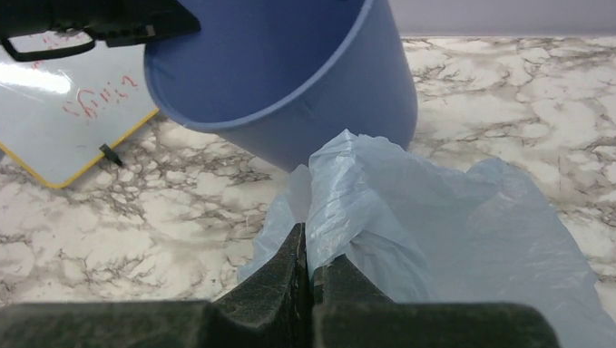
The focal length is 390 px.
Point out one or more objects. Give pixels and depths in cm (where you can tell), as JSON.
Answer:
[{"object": "bin", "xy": [298, 63], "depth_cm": 49.1}, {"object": "bag", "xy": [370, 190]}]

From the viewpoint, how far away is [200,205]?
1.975ft

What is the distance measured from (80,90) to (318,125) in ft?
1.722

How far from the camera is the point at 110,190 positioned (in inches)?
25.99

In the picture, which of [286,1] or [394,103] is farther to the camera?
[286,1]

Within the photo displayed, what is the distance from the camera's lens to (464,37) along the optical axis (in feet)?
2.257

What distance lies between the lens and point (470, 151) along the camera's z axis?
1.811ft

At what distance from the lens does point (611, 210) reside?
1.509 feet

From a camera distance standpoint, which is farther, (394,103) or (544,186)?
(544,186)

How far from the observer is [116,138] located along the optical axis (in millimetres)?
684

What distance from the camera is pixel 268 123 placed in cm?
29.7

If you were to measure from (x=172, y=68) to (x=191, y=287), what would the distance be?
0.285 metres

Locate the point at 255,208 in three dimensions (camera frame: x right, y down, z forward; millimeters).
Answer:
(-76, 51, 577)

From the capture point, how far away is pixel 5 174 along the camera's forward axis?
29.10 inches

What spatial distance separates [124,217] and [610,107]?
74.3 cm

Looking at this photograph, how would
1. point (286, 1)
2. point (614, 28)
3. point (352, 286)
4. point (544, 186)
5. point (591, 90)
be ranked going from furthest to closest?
1. point (614, 28)
2. point (591, 90)
3. point (544, 186)
4. point (286, 1)
5. point (352, 286)

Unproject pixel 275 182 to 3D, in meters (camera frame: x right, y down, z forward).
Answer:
(-0.048, 0.013, 0.597)
